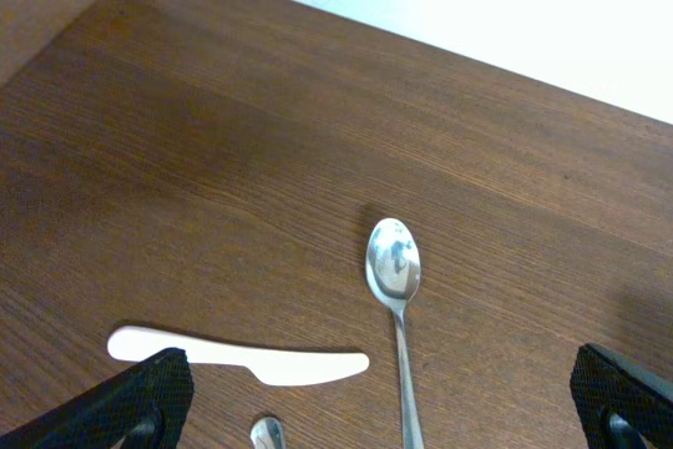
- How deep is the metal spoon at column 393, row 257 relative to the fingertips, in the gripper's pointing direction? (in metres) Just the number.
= 0.185
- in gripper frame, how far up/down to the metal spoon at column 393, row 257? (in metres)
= 0.079 down
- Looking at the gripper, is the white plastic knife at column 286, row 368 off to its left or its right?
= left
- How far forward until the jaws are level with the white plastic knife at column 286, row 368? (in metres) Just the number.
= 0.132
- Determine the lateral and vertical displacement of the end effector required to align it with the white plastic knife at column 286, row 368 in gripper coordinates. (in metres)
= 0.067 to the left, 0.136 down
